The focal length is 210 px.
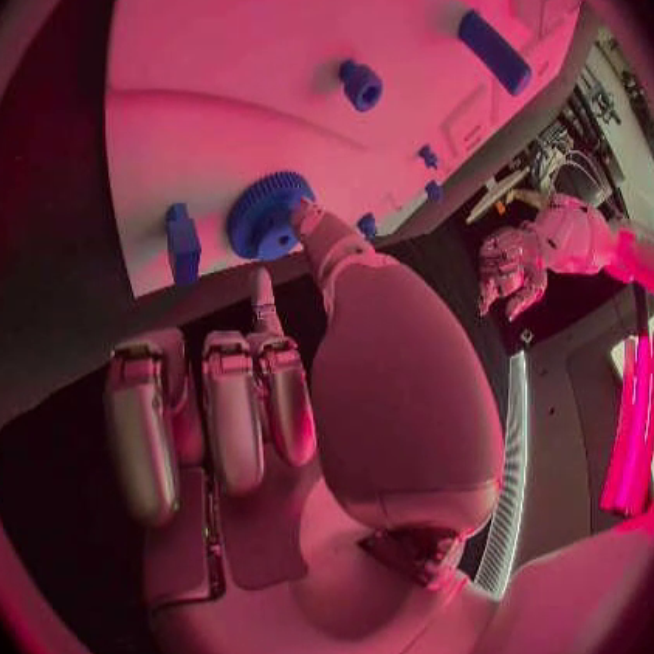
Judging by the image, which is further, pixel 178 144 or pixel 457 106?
pixel 457 106

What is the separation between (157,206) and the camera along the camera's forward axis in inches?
2.84

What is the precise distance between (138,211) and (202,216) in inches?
1.44

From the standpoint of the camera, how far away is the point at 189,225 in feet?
0.259

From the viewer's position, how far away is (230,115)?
2.43 inches

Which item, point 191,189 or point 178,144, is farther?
point 191,189

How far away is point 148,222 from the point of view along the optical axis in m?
0.074

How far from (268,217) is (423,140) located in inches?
6.08

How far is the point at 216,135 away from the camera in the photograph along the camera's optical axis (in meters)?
0.066

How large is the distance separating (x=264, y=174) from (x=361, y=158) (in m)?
0.080

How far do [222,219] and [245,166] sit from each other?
1.28 inches

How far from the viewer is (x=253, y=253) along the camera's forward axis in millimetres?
128

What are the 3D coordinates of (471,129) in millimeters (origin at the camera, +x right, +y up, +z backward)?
(158, 167, -152)

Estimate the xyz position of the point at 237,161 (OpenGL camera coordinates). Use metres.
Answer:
(-0.044, 0.065, -0.085)

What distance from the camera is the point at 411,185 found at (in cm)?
22.8

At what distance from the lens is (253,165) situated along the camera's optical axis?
0.092 meters

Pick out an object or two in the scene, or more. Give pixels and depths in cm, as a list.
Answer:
- gear (270, 214): 11.1 cm

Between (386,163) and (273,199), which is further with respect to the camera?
(386,163)
